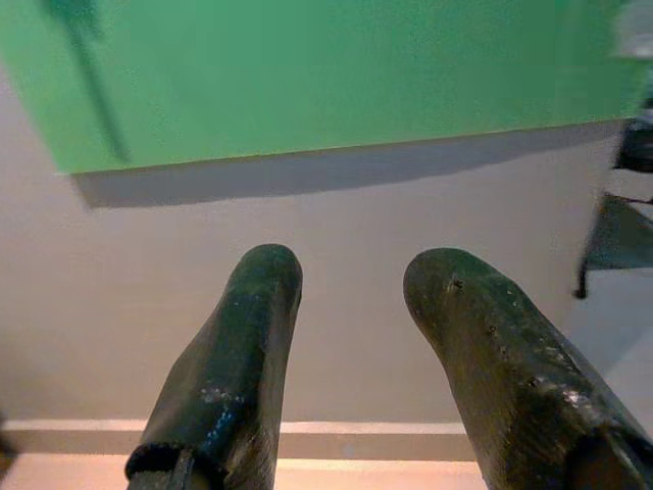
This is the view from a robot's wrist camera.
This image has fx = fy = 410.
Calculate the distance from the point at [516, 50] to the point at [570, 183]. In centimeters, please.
15.8 centimeters
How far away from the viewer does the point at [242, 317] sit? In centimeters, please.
6.6 centimeters
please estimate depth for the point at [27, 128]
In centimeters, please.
42.9 centimeters
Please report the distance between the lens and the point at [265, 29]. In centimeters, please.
35.2 centimeters
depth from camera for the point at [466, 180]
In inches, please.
17.0 inches
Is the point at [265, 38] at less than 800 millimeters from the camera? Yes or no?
Yes
